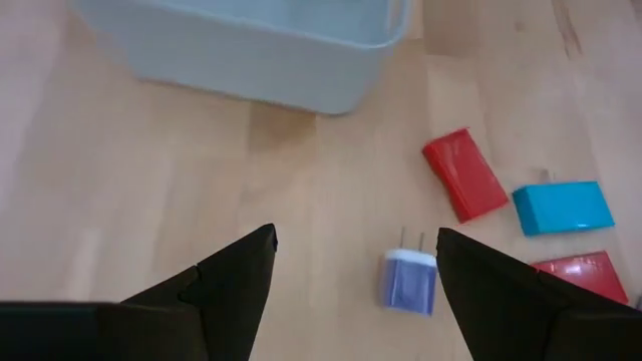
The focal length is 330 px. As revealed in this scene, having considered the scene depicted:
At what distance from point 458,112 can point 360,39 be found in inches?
4.02

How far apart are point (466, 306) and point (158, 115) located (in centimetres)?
22.5

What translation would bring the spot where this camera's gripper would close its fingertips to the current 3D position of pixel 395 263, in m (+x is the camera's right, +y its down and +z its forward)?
(0.032, 0.028, 0.083)

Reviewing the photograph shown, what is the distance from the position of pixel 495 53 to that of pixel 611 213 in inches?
6.46

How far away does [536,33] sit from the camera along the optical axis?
31.1 cm

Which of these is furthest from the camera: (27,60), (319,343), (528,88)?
(528,88)

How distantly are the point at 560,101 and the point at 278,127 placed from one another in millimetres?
251

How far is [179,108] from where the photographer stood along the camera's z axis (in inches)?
9.13

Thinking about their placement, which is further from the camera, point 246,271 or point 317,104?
point 317,104

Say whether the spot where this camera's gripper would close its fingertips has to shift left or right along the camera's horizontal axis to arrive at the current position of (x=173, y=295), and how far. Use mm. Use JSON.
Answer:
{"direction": "left", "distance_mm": 39}

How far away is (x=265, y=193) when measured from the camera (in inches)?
8.69

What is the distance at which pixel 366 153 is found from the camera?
0.24m

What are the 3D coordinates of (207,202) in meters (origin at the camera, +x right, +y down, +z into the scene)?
(-0.077, 0.012, 0.213)

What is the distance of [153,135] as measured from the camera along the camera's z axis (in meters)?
0.22

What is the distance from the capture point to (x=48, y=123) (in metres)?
0.21

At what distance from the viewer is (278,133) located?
0.24 meters

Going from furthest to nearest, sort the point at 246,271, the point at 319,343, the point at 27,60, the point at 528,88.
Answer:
the point at 528,88
the point at 27,60
the point at 319,343
the point at 246,271

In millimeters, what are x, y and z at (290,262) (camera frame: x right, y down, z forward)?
(-21, 50, 208)

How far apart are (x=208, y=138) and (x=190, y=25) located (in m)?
0.08

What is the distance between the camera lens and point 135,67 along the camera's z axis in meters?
0.22

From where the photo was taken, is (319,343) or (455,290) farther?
(319,343)

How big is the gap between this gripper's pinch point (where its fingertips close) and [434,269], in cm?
10.4

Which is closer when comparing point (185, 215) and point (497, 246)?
point (185, 215)

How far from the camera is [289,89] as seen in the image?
218 millimetres

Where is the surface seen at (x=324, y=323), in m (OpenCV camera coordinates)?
(0.000, 0.086, 0.199)

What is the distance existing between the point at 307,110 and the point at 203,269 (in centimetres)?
18.8

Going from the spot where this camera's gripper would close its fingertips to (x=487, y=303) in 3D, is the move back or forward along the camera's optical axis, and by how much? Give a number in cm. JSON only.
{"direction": "back", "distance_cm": 3.2}
